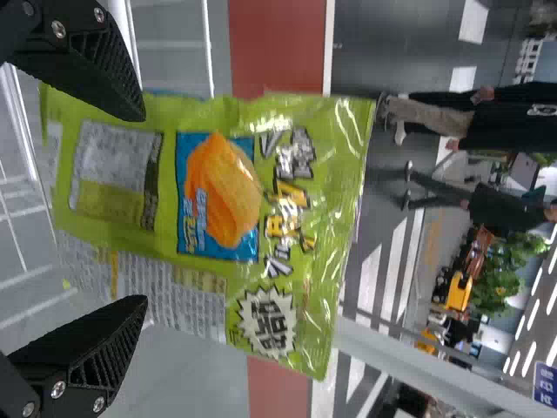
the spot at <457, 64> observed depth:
4.88 meters
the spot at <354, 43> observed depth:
2.52 meters
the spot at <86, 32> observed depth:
0.12 meters
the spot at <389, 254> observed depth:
4.55 meters
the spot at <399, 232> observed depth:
4.59 meters
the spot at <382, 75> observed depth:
3.02 meters
